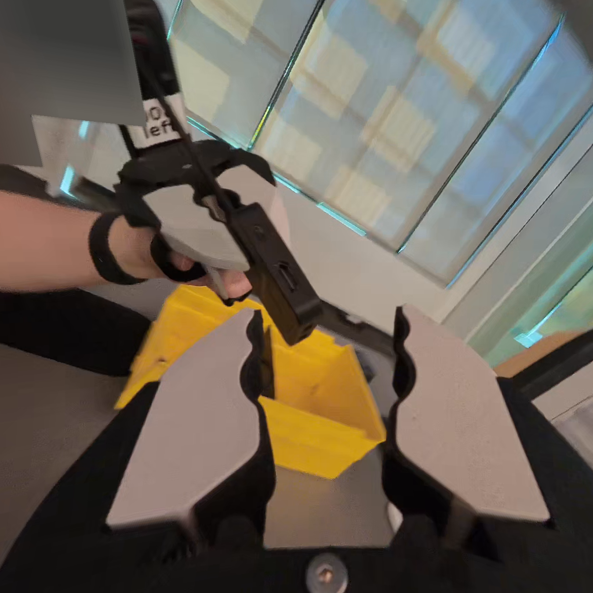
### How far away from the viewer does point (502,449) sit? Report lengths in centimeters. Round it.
7 centimeters, roughly.

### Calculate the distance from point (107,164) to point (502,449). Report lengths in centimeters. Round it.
roughly 306 centimeters

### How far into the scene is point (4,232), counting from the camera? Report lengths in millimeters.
Looks like 361 millimeters.

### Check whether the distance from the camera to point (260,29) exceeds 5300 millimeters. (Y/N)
N.

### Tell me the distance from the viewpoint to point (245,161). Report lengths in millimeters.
Looks like 251 millimeters.

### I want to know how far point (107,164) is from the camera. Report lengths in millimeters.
2685 millimeters.

